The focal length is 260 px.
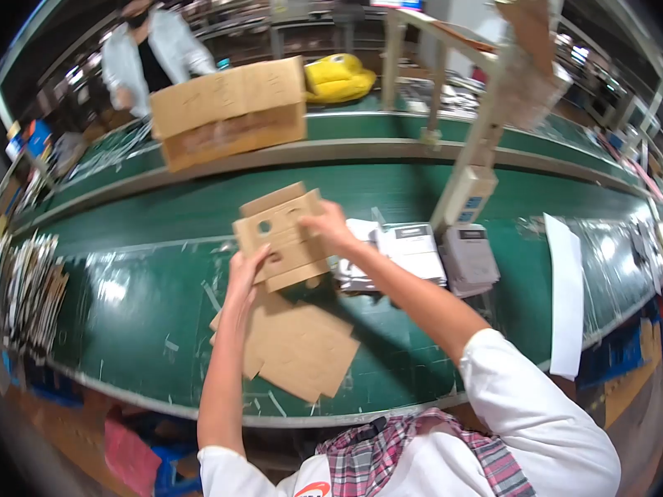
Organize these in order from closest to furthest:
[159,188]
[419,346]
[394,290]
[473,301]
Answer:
[394,290] → [419,346] → [473,301] → [159,188]

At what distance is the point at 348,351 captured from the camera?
1.460 ft

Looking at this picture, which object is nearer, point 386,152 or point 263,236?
point 263,236

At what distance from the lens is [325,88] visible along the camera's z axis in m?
0.739

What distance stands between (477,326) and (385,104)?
81.2 cm

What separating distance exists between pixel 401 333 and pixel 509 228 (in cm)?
41.5

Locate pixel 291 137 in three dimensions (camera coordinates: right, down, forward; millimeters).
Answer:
(-107, -294, 624)

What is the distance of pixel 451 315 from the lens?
308 millimetres

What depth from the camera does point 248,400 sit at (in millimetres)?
407

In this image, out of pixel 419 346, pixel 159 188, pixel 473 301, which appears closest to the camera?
pixel 419 346

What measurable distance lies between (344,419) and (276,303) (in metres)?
0.261

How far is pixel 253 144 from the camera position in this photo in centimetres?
59.6

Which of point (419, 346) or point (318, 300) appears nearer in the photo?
point (419, 346)

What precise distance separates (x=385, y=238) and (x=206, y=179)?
0.497 meters

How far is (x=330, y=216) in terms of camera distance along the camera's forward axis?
41.6 cm

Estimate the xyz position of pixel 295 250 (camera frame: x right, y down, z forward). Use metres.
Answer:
(-0.064, 0.004, 0.448)

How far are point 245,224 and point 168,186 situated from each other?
1.234ft

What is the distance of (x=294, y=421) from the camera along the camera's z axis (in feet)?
1.266

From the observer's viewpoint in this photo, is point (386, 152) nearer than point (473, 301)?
No

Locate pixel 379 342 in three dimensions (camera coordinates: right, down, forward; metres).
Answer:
(0.092, 0.179, 0.457)

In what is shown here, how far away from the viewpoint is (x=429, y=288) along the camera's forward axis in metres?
0.329

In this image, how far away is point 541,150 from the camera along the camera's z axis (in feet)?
1.565

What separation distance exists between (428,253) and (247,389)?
0.444 meters
